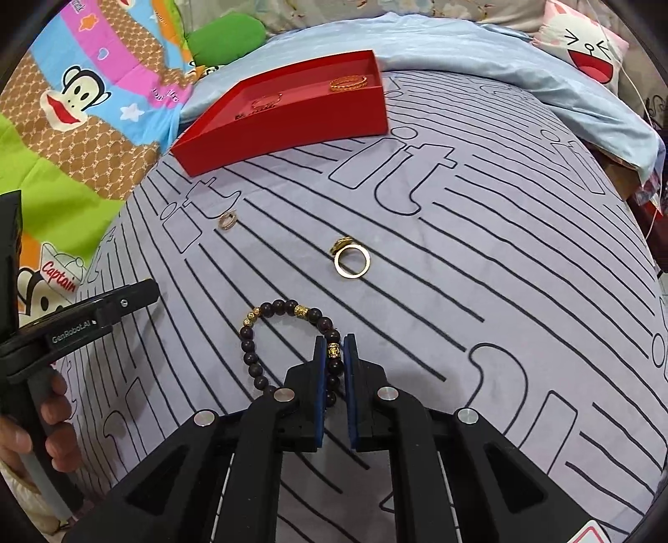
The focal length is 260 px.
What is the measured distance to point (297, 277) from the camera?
0.520 feet

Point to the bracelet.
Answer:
(288, 311)

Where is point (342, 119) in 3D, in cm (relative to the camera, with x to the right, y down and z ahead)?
(0.6, -14.7, 20.3)

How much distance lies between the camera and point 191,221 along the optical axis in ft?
0.72

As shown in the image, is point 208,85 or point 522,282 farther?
point 208,85

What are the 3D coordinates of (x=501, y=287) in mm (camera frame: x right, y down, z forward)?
(92, 3, 123)

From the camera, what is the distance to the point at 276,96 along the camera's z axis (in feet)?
1.15

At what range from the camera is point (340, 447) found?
104 mm

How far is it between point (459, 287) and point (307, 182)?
14.2cm

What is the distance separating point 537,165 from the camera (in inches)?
6.25

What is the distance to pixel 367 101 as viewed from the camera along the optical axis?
183 mm

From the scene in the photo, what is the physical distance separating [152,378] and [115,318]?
0.170 feet

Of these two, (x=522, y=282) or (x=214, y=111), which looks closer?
(x=522, y=282)

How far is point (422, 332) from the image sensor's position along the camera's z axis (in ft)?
0.41

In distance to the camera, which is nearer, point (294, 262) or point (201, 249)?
point (294, 262)

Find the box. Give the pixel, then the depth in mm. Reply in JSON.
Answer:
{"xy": [292, 125], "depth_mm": 210}

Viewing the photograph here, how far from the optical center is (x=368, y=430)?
0.06 m

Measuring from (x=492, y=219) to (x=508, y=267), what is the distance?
3.7 cm

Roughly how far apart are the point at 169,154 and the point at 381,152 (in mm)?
386
